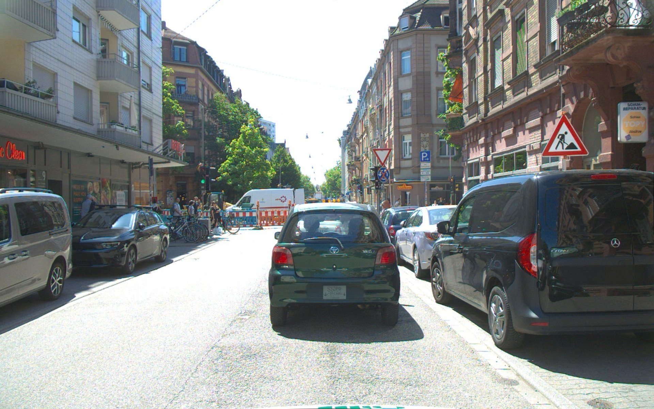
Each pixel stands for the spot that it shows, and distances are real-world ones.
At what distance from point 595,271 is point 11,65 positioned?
1809 centimetres

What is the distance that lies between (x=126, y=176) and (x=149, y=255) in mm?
14187

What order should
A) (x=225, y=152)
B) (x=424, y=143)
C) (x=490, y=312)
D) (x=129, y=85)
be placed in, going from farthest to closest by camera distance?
(x=225, y=152) > (x=424, y=143) > (x=129, y=85) > (x=490, y=312)

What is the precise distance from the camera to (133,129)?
2519 centimetres

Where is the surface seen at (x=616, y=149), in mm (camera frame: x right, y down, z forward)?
(6641, -1153, 12881)

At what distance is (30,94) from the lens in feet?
57.0

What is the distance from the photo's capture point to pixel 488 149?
22000 millimetres

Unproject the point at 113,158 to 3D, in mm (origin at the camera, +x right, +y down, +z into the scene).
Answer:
(-9903, -1828, 24887)

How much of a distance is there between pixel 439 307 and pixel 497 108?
14303 millimetres

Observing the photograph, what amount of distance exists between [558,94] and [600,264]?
10713 mm

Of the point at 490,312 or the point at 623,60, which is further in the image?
the point at 623,60

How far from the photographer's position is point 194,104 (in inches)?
2335

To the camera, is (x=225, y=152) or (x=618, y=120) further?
(x=225, y=152)

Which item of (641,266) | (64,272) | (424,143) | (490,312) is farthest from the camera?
(424,143)

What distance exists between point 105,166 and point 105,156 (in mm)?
1137

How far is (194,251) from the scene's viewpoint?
19.4 meters

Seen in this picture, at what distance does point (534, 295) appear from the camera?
560 centimetres

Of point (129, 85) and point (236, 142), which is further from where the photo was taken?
point (236, 142)

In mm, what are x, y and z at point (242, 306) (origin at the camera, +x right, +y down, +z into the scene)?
(-1361, 1522, 8361)

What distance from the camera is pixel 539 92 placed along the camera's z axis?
16443 mm

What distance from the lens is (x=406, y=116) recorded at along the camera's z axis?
4880 centimetres

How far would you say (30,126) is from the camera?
15.2 m

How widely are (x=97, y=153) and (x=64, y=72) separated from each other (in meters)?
3.66
